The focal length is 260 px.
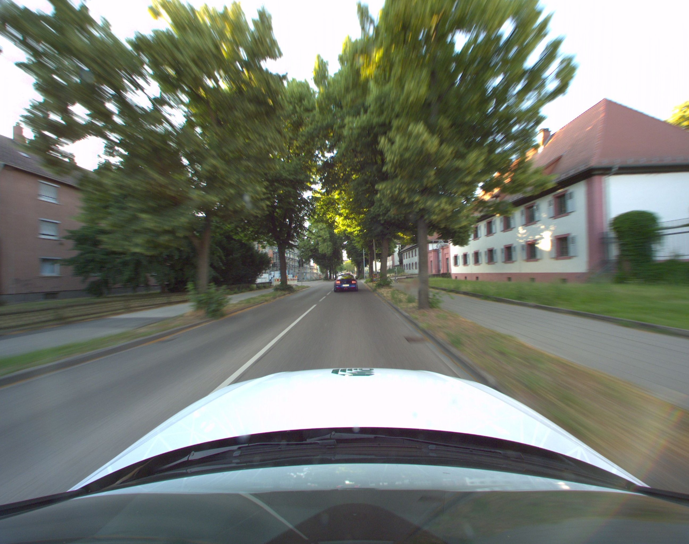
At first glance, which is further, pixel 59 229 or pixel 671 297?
pixel 59 229

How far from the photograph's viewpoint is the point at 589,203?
16053 mm

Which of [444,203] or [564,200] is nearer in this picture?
[444,203]

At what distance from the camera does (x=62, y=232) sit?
20102mm

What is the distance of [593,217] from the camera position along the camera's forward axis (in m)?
15.8

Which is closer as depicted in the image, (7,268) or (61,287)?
(7,268)

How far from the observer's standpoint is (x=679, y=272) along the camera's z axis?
11571 mm

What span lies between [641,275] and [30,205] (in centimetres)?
3788

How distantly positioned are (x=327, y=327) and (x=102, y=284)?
70.2 ft

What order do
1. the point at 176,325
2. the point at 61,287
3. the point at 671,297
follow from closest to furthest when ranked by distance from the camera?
the point at 176,325
the point at 671,297
the point at 61,287

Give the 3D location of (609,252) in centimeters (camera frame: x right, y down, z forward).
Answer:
(1565, -109, 1550)

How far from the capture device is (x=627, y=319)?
6.06m

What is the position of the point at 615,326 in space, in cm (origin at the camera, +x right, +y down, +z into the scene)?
(589, 122, 571)

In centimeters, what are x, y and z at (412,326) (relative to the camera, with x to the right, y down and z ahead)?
(178, 157, 730)

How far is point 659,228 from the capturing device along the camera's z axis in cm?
1270

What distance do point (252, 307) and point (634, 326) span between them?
13673mm

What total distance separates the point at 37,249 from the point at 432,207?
2698 centimetres

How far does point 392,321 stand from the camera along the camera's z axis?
26.8 feet

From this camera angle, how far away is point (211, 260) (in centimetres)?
2112

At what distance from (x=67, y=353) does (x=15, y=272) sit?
66.3ft

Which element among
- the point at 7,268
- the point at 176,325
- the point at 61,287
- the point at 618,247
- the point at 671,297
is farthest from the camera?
the point at 61,287

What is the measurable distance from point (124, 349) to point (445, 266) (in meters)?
41.4

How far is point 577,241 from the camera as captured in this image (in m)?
17.0
